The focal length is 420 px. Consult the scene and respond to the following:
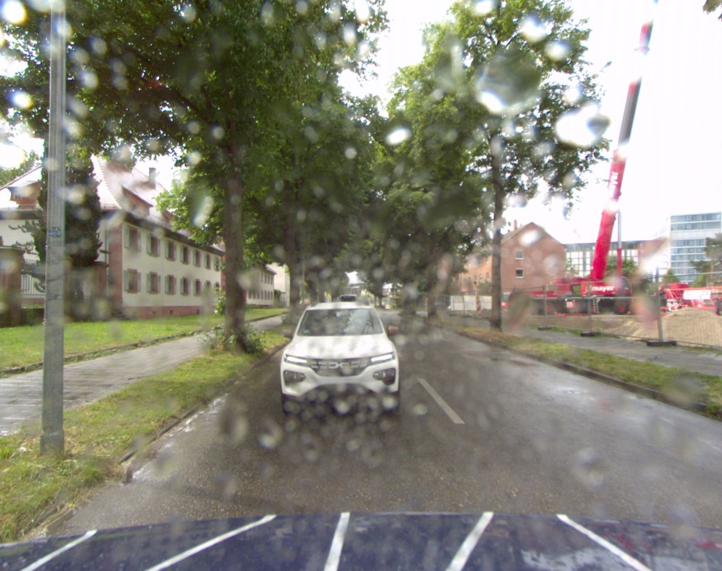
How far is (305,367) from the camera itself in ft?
17.1

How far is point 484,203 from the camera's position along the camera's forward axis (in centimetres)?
2577

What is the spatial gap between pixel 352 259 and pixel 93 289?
46.4m

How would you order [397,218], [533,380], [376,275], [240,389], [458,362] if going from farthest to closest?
1. [376,275]
2. [397,218]
3. [458,362]
4. [533,380]
5. [240,389]

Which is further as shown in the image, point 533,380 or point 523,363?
point 523,363

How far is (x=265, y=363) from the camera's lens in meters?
10.7

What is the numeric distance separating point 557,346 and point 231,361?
31.8 feet

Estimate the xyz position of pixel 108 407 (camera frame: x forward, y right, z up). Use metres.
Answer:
(5.99, -3.70, -1.77)

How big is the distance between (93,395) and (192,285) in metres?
35.3

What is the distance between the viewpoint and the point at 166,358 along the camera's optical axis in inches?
435

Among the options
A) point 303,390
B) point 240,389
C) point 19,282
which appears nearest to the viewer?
point 303,390

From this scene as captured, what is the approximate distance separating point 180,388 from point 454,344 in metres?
10.6

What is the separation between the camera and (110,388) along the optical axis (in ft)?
24.1

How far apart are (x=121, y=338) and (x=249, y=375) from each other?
7.55 metres

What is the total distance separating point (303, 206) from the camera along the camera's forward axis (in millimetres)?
22253

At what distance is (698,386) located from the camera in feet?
24.0

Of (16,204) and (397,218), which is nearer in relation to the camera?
(397,218)

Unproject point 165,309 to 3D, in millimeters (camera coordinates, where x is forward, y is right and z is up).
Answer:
(33886, -15990, -2010)

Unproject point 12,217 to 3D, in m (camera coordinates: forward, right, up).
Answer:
(26.94, -22.71, 4.43)

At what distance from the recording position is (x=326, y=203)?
2379cm

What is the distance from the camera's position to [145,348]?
1268 cm

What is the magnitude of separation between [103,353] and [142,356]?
0.95m

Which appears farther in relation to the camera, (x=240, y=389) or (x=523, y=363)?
(x=523, y=363)
